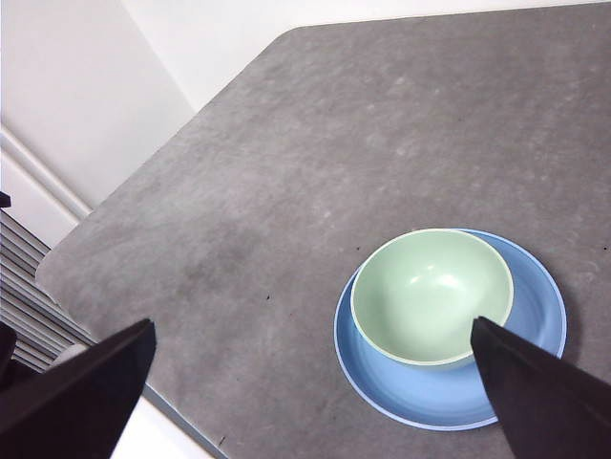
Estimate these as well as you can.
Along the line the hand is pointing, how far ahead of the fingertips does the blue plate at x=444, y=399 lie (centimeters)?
That'd be 18.1 centimeters.
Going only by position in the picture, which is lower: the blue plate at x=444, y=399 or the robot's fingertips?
In the picture, the blue plate at x=444, y=399 appears lower than the robot's fingertips.
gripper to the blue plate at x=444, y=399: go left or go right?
The answer is right.
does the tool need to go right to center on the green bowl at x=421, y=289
Yes
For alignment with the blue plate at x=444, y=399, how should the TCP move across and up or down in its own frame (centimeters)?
It's 10.9 centimeters to the right and 19.2 centimeters down in the gripper's frame.
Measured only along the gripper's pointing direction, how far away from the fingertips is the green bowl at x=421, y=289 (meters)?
Roughly 0.273 meters ahead of the tips.
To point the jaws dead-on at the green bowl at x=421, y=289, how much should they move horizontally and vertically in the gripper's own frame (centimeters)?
The alignment correction needed for the green bowl at x=421, y=289 in the gripper's frame is 10.7 centimeters to the right and 13.9 centimeters down.
